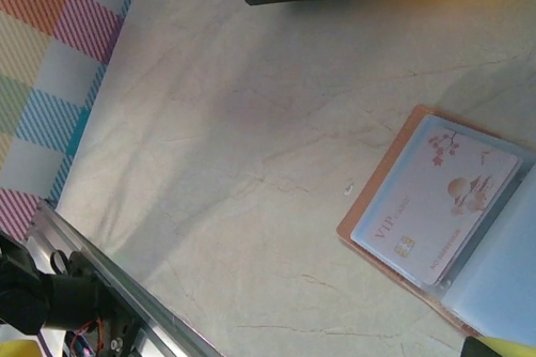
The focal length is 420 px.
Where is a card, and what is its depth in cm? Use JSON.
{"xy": [443, 184], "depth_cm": 25.0}
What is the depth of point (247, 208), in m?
0.376
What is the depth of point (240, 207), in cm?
38.2
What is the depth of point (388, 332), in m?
0.262
